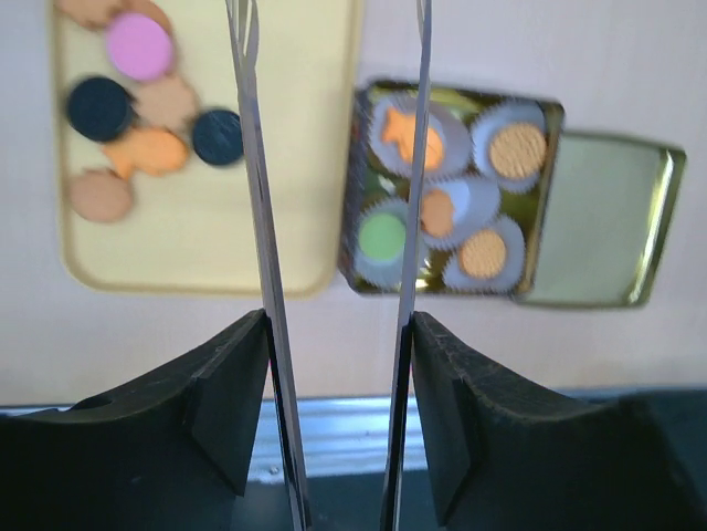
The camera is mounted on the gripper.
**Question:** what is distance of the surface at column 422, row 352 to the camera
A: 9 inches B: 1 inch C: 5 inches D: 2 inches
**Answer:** C

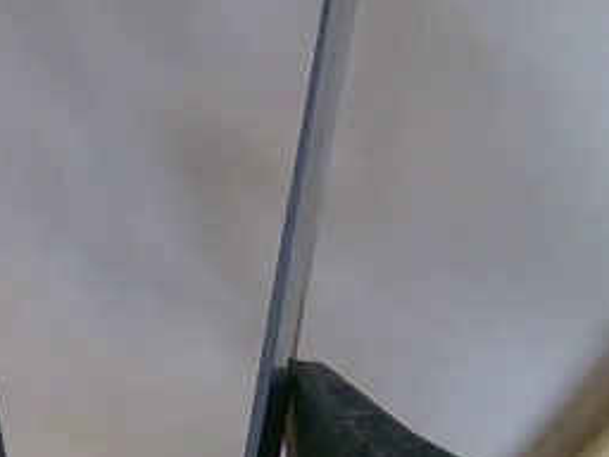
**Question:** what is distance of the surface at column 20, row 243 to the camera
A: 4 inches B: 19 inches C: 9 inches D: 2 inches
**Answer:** C

